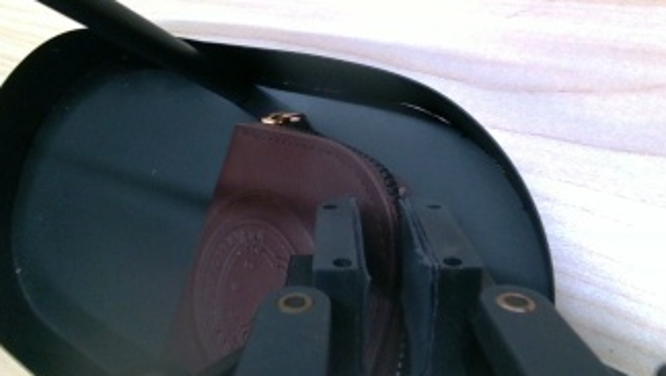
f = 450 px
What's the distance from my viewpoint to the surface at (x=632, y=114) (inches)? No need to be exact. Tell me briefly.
The depth of the surface at (x=632, y=114) is 5 inches.
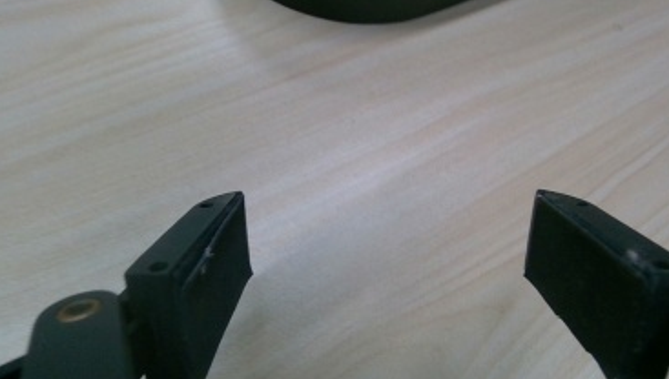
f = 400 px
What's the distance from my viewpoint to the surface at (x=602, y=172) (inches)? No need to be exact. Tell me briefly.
The depth of the surface at (x=602, y=172) is 7 inches.
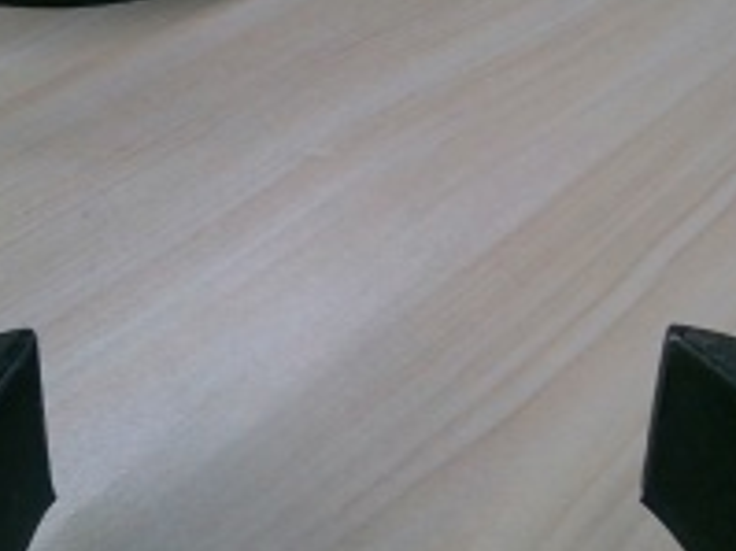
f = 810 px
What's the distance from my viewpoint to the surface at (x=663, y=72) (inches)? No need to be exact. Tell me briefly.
The depth of the surface at (x=663, y=72) is 8 inches.
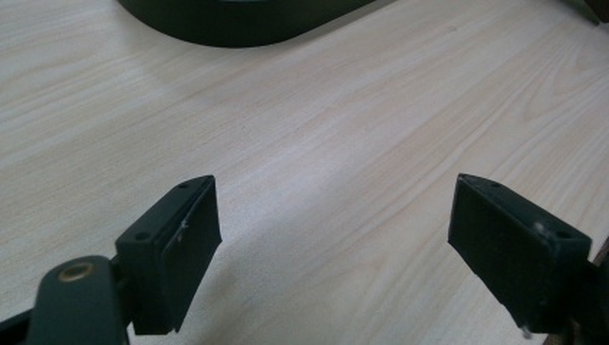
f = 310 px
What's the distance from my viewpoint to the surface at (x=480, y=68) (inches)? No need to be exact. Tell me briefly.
The depth of the surface at (x=480, y=68) is 8 inches.
